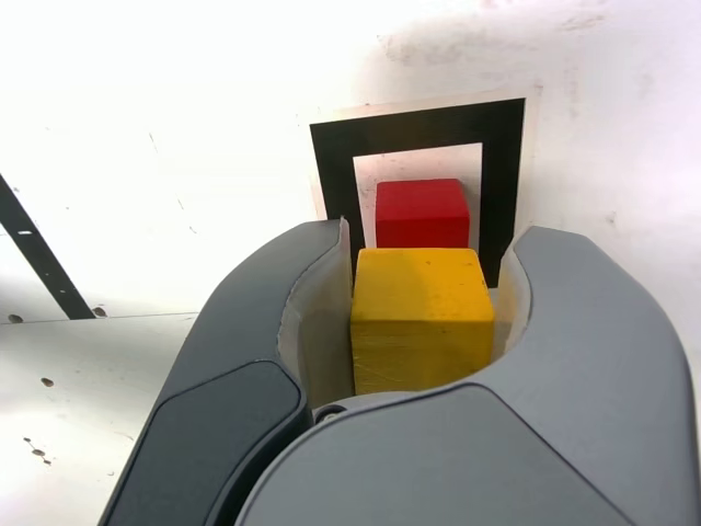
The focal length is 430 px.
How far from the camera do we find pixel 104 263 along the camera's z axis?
0.26 metres

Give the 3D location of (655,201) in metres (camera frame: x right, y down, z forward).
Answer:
(0.153, -0.031, 0.210)

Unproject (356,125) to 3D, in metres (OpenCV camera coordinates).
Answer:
(0.004, -0.064, 0.199)

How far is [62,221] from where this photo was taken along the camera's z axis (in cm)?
24.2

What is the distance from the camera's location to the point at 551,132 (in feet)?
0.64

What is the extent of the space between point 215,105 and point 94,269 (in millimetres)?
136

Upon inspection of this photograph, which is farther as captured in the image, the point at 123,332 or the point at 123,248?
the point at 123,332

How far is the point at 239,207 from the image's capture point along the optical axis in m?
0.23

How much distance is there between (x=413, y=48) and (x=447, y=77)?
19 millimetres

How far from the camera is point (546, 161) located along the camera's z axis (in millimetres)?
203

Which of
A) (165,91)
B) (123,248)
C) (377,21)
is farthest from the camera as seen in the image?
(123,248)

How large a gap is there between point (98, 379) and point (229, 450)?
0.32 metres

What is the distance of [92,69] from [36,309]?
177mm

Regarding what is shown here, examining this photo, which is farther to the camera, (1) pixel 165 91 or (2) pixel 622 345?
(1) pixel 165 91

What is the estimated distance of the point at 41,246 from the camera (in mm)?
253

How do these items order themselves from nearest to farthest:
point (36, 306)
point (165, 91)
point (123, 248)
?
point (165, 91) → point (123, 248) → point (36, 306)

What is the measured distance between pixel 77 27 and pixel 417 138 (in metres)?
0.16

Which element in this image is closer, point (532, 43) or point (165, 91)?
point (532, 43)

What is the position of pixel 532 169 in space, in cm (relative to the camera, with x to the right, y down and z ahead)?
(8.9, -4.5, 20.5)

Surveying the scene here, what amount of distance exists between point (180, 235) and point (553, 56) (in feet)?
0.67

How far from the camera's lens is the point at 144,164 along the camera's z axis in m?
0.22

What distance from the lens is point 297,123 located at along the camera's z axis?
7.88 inches

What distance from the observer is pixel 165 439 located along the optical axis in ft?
0.21
